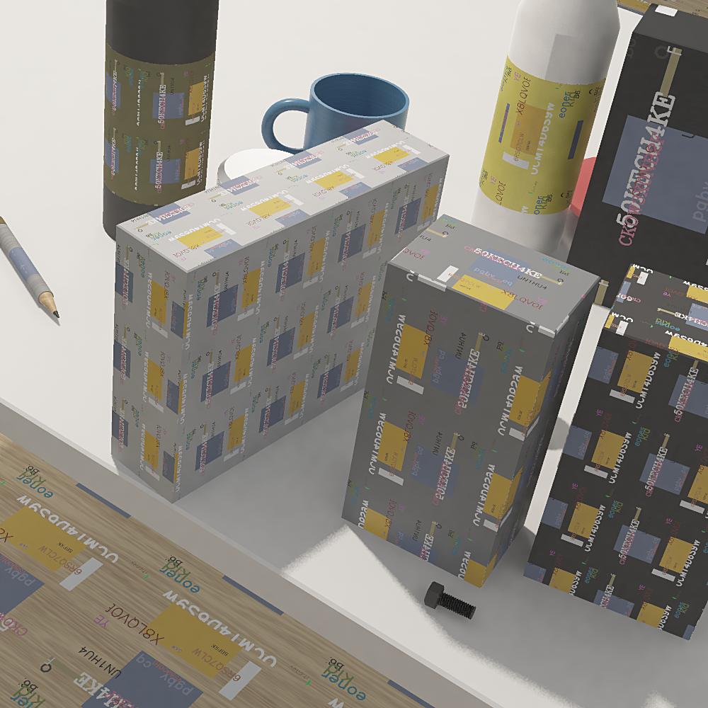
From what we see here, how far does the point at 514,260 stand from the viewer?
62.8 cm

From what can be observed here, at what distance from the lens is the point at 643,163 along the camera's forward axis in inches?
34.08

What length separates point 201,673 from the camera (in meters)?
1.693

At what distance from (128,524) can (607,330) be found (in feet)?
4.622

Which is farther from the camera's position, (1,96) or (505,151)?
(1,96)

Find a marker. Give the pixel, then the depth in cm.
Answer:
[27,268], 85.6 cm

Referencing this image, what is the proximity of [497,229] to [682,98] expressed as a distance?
0.634 ft

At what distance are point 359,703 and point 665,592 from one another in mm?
1092

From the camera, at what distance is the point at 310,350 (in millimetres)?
741

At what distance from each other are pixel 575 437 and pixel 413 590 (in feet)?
0.422

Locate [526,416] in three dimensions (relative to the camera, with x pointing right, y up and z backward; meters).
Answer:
(0.086, -0.031, -0.614)

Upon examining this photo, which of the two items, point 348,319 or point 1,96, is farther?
point 1,96

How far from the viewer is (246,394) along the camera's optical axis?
711mm

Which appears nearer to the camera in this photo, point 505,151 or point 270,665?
point 505,151

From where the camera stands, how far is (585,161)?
1.082 m

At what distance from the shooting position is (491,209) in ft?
3.176

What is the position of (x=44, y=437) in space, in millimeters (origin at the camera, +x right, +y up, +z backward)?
(-190, -51, -752)

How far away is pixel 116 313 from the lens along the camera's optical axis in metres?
0.671
